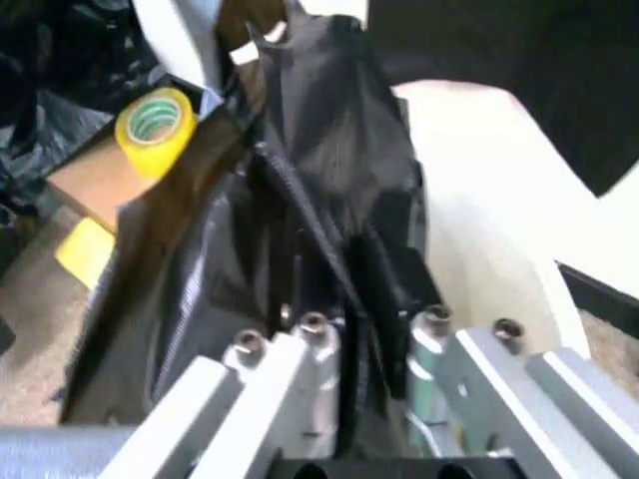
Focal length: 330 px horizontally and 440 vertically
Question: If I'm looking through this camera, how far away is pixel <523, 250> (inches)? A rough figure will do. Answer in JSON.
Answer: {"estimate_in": 8}

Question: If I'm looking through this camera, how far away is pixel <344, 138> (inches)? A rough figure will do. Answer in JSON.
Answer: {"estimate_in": 5}

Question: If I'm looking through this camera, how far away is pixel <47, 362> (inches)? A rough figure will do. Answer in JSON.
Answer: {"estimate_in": 18}

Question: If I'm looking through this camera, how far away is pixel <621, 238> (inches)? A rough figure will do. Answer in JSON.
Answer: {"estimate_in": 14}

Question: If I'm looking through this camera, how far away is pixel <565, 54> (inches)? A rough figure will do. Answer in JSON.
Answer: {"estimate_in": 10}

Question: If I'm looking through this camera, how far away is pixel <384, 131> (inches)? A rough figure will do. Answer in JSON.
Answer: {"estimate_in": 5}

